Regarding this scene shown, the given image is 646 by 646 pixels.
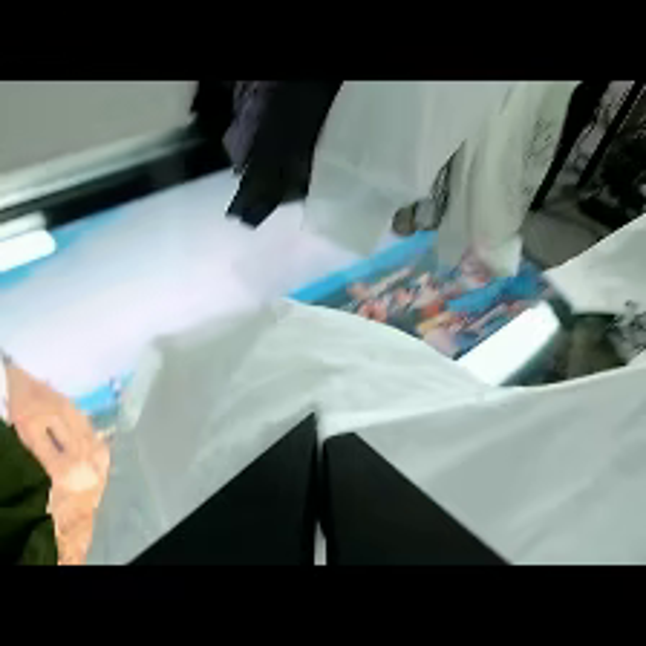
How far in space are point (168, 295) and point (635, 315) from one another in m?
0.64

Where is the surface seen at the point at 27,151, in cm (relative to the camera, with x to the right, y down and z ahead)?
(-39.8, -26.6, 100.6)

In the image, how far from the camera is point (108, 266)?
0.87m

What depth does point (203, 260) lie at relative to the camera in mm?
910

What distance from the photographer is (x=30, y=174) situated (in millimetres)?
967

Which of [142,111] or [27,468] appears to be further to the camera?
[142,111]

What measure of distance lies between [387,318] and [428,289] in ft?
0.29

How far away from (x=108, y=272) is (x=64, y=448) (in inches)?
10.25

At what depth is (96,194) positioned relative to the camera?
961 millimetres

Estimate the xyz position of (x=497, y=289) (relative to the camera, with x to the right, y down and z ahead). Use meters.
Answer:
(0.275, -0.062, 0.973)

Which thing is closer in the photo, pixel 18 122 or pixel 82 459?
pixel 82 459

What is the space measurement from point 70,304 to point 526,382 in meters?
0.56

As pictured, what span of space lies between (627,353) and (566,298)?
0.11 m

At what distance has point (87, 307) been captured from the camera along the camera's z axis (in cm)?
82.3

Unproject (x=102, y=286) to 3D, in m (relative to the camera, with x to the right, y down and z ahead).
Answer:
(-0.244, -0.058, 0.850)

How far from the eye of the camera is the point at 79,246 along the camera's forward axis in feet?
2.92

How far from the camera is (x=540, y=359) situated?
89.5cm

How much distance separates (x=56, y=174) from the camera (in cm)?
97.5

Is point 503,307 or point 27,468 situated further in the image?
point 503,307

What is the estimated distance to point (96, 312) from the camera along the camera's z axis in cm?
82.1

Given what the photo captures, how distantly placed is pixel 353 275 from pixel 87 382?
379mm
